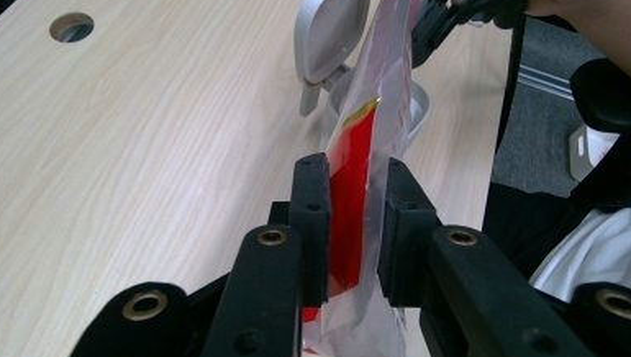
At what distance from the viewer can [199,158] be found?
1.198 ft

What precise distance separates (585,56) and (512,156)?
1.960 feet

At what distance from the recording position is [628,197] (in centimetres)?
40.7

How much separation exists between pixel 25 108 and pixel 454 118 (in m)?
0.466

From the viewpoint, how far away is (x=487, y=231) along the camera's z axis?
0.424 metres

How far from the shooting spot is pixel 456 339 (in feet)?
0.232

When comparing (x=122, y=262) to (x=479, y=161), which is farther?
(x=479, y=161)

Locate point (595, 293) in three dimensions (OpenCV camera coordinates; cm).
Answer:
(5.0, 2.1, 6.1)

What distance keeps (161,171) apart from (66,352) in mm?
171

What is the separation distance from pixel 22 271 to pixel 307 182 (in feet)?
1.111

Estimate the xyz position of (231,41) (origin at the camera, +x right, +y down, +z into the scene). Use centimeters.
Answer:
(-10.1, -16.6, 43.4)

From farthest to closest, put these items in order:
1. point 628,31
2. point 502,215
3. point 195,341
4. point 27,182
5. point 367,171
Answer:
point 502,215, point 27,182, point 628,31, point 367,171, point 195,341

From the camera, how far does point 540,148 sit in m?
1.114

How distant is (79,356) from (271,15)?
0.468m

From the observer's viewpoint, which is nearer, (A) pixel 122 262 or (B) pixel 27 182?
(A) pixel 122 262

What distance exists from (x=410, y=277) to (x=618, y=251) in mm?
397

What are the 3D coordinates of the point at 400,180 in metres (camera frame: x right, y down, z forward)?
(0.024, 0.001, 0.099)

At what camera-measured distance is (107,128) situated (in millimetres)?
373

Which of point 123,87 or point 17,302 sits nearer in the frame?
point 17,302

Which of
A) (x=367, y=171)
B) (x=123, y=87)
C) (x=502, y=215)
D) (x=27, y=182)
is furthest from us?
(x=502, y=215)

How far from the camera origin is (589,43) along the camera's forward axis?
52.51 inches

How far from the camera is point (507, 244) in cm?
41.4

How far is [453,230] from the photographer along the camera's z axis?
79 mm
